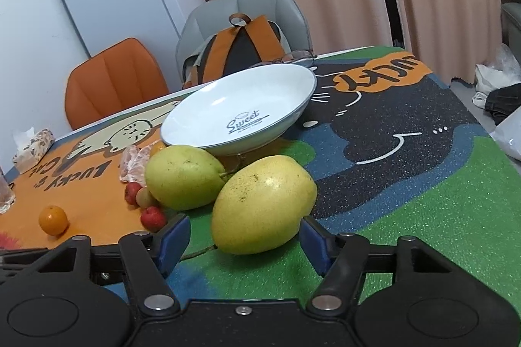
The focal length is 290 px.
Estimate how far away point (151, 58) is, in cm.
107.8
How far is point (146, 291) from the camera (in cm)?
6.0
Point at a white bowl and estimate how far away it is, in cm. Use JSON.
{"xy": [242, 110], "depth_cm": 39.7}
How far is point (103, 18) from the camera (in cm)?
109.4
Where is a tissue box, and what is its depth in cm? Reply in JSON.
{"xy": [32, 153], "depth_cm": 60.9}
